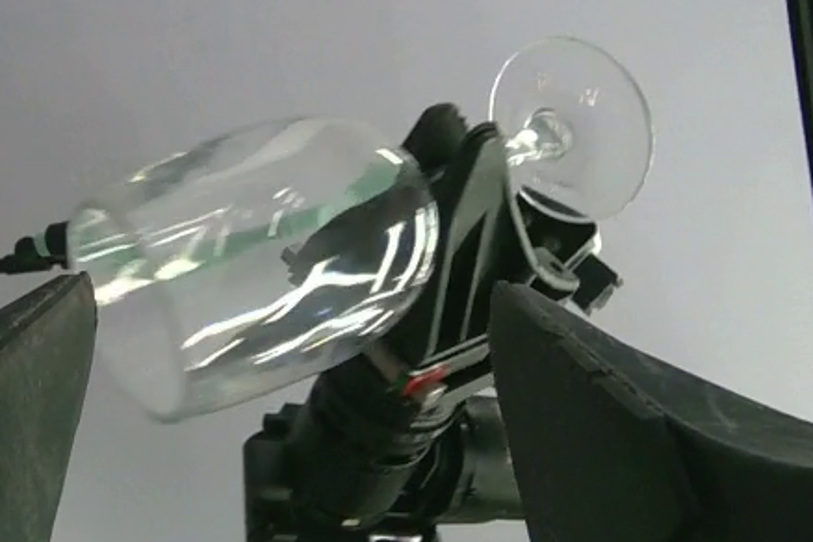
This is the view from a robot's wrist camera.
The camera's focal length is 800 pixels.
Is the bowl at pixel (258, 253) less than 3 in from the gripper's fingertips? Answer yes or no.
yes
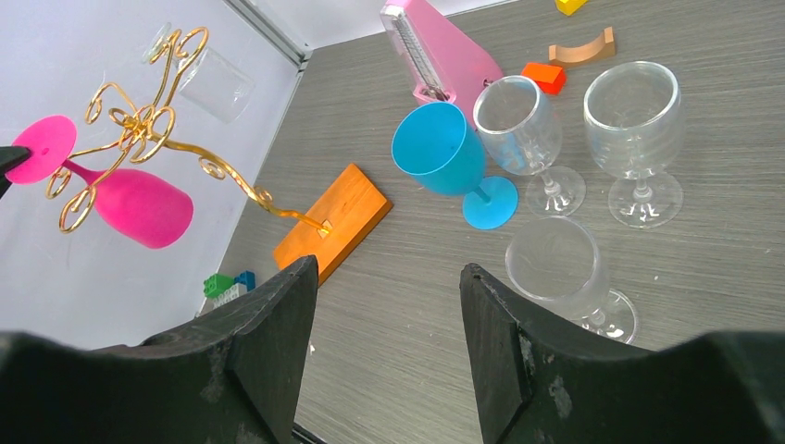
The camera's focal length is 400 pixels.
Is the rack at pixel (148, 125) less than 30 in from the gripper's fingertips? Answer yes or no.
yes
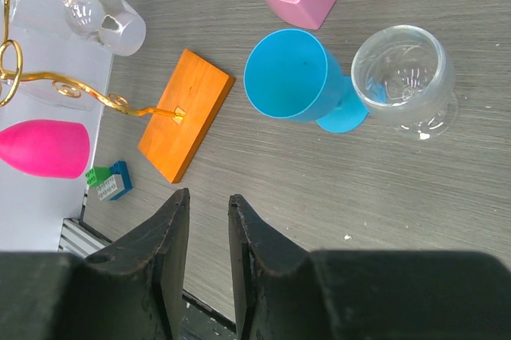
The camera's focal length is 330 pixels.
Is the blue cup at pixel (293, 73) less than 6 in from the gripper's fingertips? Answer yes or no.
no
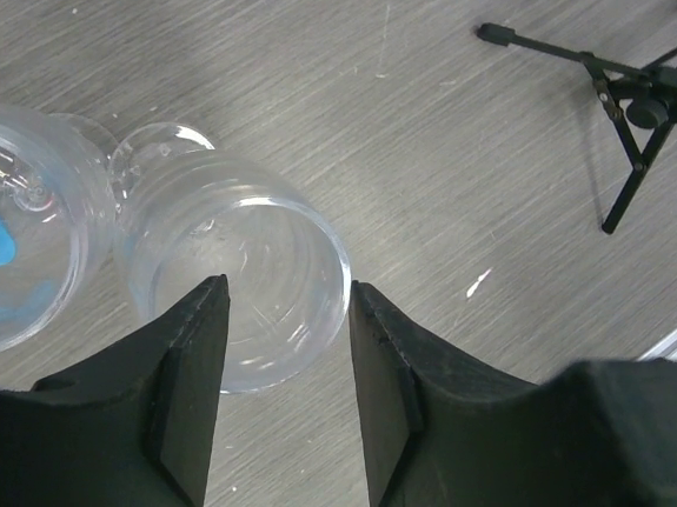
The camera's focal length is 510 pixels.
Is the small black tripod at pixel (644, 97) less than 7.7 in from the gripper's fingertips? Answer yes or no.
no
